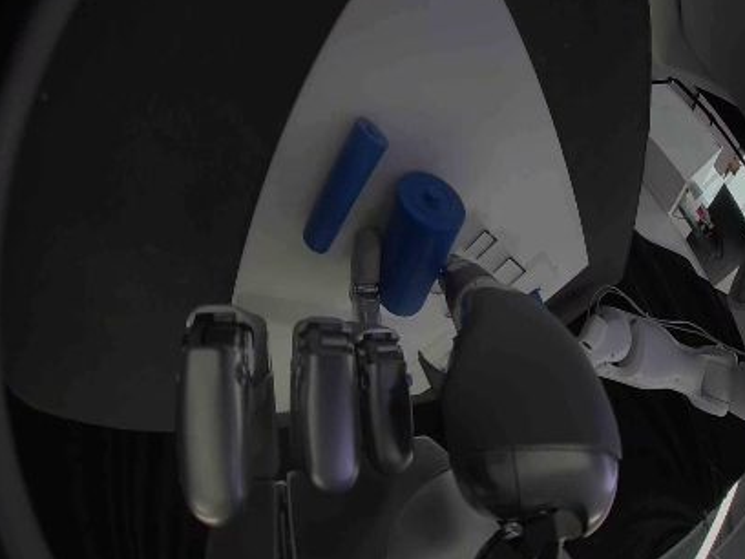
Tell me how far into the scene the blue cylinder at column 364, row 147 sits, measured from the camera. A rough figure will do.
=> 0.08 m
